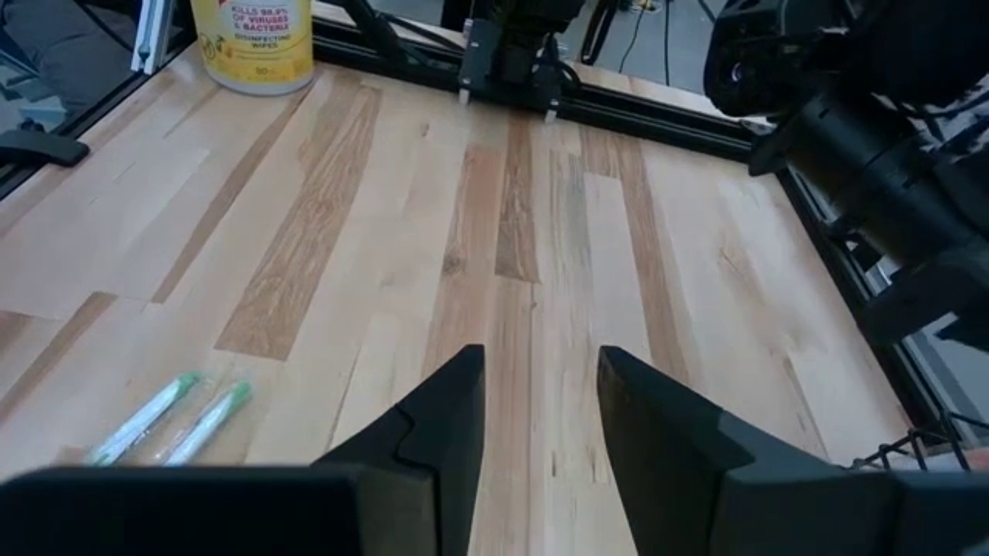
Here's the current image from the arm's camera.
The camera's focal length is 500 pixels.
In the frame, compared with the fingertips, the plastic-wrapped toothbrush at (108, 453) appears lower.
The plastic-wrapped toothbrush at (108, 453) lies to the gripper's left.
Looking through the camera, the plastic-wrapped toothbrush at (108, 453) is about 27 cm away.
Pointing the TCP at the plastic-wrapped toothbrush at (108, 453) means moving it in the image down.
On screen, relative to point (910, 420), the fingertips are higher.
